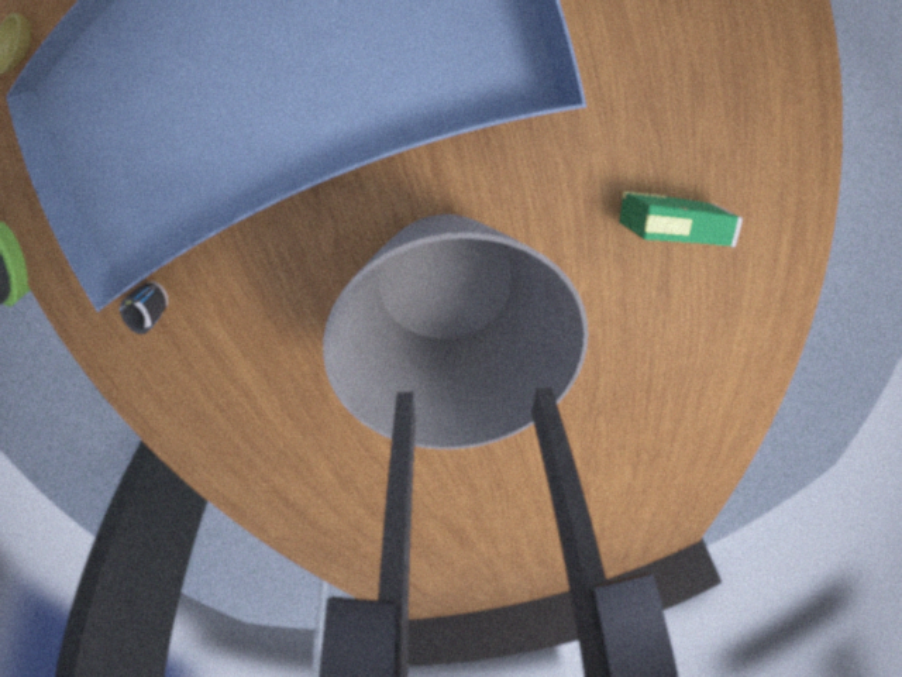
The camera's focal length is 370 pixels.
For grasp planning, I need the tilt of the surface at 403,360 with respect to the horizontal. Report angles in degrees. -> Roughly 79 degrees
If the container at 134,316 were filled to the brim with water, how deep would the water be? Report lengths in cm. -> Roughly 2.7 cm
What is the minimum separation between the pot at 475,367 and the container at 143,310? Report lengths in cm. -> Roughly 16.1 cm
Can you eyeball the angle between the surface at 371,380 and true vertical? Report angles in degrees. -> Roughly 11 degrees
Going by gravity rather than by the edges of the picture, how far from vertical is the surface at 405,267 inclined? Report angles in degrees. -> Roughly 90 degrees
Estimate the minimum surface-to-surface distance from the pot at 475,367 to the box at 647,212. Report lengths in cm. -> Roughly 7.4 cm
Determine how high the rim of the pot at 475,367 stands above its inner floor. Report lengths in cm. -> Roughly 8.4 cm
